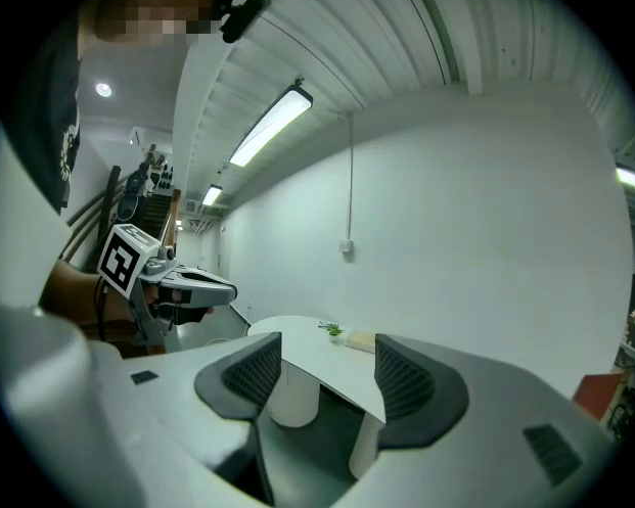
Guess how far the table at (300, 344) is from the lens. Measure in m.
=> Looking through the camera, the table at (300, 344) is about 0.793 metres away.
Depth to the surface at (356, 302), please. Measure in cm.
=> The camera is separated from the surface at (356, 302) by 105.1 centimetres.
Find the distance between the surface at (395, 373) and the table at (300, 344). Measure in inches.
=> The table at (300, 344) lies at a distance from the surface at (395, 373) of about 33.8 inches.
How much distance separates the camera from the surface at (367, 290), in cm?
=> The surface at (367, 290) sits 100.1 centimetres from the camera.
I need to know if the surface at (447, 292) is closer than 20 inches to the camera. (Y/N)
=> N.
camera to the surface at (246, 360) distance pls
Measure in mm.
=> Relative to the camera, the surface at (246, 360) sits at a depth of 70 millimetres.
